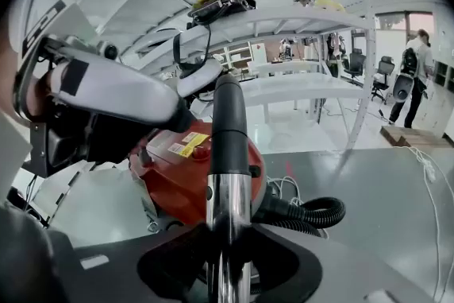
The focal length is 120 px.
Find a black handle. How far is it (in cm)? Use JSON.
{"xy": [230, 153], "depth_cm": 9.3}
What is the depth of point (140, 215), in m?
0.632
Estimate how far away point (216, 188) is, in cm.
8.9
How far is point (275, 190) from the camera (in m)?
0.559
